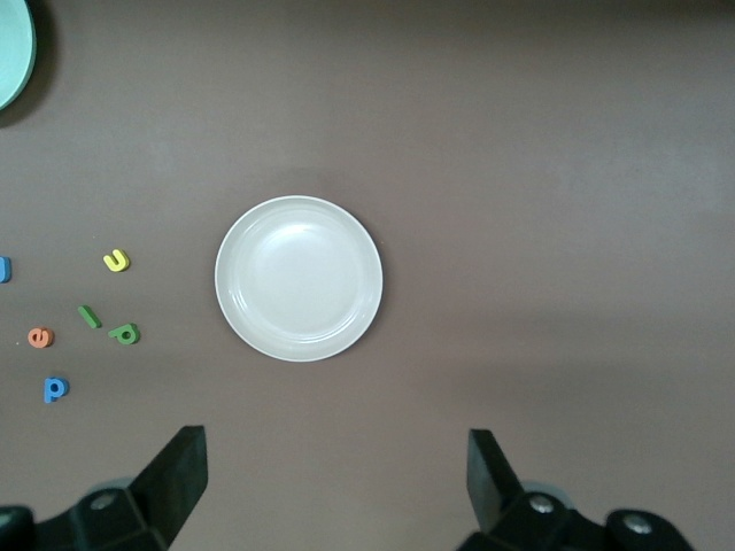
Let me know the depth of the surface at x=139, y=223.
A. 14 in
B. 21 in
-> B
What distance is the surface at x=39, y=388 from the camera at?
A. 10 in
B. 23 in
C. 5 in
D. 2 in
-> B
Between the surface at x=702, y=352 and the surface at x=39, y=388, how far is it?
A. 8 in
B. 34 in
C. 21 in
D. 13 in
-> B
